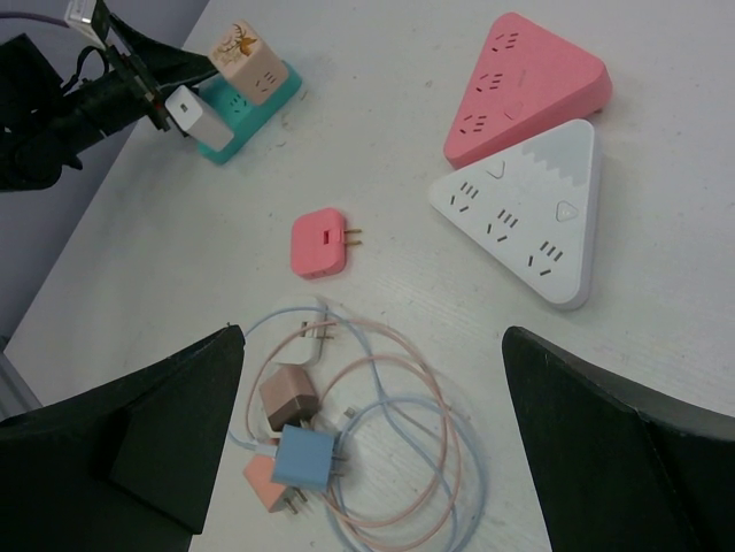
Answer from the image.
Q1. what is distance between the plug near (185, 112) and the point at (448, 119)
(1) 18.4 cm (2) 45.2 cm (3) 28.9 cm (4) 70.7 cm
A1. 3

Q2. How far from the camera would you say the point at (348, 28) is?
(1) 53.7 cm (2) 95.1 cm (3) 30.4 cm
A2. 1

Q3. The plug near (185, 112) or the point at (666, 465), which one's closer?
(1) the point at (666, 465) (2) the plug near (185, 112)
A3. 1

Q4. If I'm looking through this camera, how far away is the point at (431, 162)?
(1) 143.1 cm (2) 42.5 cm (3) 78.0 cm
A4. 2

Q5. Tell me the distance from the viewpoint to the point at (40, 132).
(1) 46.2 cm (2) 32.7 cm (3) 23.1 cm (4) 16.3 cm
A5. 1

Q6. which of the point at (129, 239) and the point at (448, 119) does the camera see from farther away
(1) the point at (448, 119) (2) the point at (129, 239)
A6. 2

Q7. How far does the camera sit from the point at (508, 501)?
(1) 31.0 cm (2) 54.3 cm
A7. 1

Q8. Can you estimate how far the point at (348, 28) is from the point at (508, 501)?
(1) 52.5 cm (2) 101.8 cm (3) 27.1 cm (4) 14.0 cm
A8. 1

